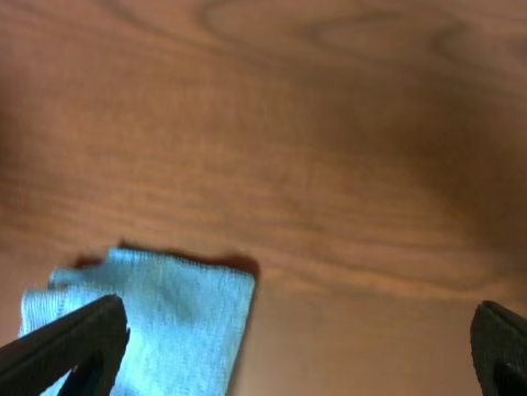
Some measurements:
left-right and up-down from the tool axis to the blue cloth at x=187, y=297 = left: 8cm, then down: 11cm
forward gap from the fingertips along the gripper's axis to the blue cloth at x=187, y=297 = 14cm
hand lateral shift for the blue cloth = left: 8cm
